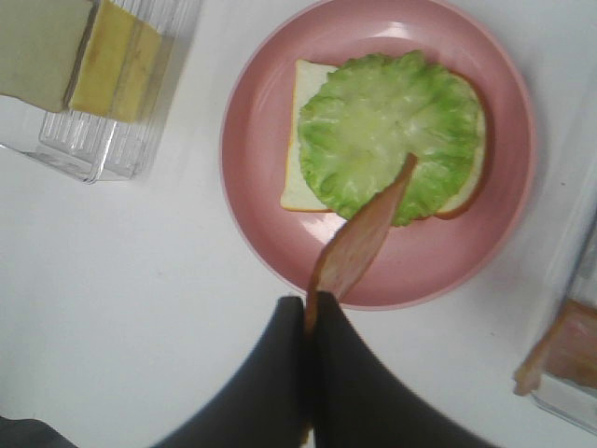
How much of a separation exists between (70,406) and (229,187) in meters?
0.255

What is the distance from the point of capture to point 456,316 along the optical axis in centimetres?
30.2

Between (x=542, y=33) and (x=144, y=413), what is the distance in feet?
1.322

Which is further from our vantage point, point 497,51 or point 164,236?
point 164,236

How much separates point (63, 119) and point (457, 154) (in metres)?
0.344

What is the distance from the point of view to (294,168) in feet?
1.054

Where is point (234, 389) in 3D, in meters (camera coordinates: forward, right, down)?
(0.077, -0.010, 0.030)

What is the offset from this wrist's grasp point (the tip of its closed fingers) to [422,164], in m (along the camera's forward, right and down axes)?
(0.164, 0.075, -0.057)

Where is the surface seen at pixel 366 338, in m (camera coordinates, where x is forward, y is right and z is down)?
(0.322, 0.046, 0.091)

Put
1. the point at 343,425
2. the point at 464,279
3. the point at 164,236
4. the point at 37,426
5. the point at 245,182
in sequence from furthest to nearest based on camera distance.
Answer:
the point at 37,426 > the point at 164,236 > the point at 245,182 > the point at 464,279 > the point at 343,425

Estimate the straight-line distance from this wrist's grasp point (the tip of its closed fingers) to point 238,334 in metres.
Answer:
0.250

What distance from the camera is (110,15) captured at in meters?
0.323

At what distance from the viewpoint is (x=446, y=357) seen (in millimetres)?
303

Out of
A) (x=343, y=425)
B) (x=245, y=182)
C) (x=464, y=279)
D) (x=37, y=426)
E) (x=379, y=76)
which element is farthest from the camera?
(x=37, y=426)

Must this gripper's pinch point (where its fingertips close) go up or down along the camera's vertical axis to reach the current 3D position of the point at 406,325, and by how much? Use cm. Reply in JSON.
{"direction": "down", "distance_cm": 4.8}

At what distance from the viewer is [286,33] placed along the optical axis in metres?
0.326

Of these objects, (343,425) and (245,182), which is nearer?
(343,425)

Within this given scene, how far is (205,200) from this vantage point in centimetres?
37.2

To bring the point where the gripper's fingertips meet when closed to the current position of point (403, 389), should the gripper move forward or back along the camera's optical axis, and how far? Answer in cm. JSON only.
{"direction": "back", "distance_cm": 4.4}

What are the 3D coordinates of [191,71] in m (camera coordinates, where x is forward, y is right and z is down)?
(0.383, -0.087, -0.110)

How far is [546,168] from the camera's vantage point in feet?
0.950

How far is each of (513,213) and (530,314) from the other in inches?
2.71

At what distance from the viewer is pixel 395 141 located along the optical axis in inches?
11.56

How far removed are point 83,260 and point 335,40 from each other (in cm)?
28.3

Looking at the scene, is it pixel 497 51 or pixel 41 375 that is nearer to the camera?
pixel 497 51

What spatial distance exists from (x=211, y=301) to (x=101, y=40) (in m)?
0.205

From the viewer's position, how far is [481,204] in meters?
0.293
